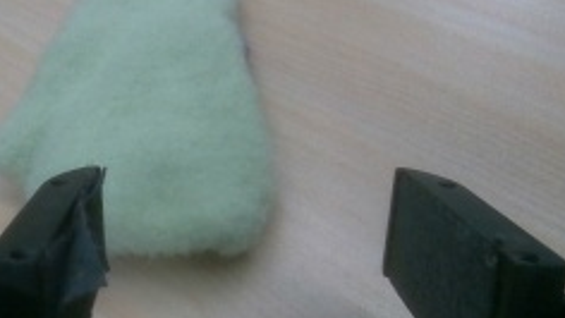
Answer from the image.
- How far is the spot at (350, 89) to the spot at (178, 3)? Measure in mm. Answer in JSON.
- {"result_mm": 67}
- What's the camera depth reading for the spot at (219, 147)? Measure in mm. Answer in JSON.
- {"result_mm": 148}
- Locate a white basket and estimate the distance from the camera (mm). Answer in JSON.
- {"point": null, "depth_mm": null}
